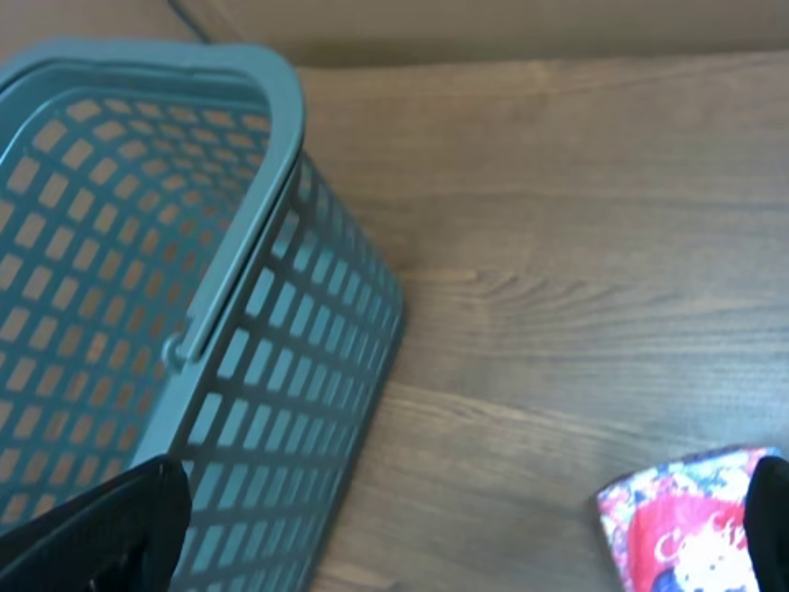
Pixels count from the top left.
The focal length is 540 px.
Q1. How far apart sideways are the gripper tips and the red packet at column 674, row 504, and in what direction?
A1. Maybe 14.5 cm right.

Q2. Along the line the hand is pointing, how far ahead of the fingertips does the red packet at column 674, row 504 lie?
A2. 18.8 cm.

